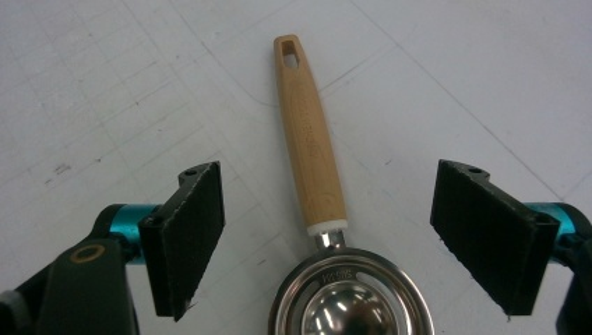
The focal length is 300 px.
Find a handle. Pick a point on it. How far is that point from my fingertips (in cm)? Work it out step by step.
Where the fingertips would meet: pixel (319, 184), depth ≈ 11.2 cm
Handle: pixel (307, 140), depth ≈ 15.6 cm
Ahead = object depth - fingertip depth = 15.6 - 11.2 = 4.4 cm
Right of the fingertips ≈ -0.3 cm
Down from the fingertips ≈ -2.0 cm
Straight-line distance = √(ahead² + right² + down²) = √(4.4² + (-0.3)² + (-2.0)²) = 4.8 cm
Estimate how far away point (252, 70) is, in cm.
18.9
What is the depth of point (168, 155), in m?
0.172
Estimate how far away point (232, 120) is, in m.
0.178
